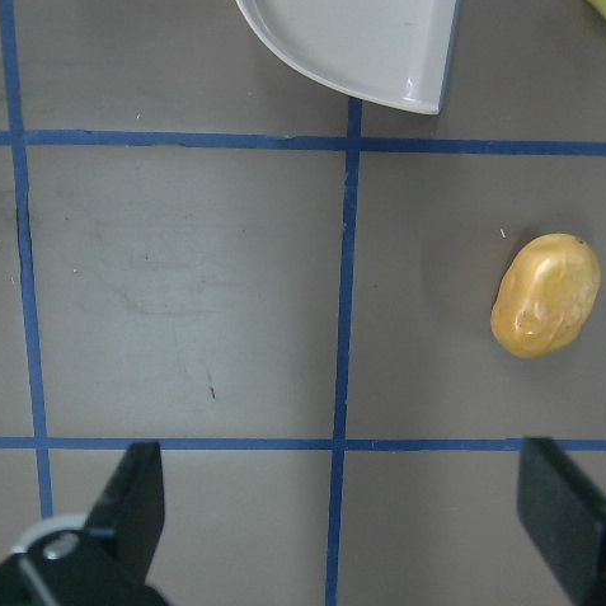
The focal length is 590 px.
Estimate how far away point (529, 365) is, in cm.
47.4
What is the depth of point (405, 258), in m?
0.451
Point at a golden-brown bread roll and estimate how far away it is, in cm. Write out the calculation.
Location: (545, 294)
Edges: (513, 353), (579, 238)
Size in pixels = sqrt((579 - 513)^2 + (353 - 238)^2) = 133 px
Real size: about 9.2 cm
Depth = focal length * real size / size in pixels = 590 * 9.2 / 133 = 40.8 cm
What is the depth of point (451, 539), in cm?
51.0
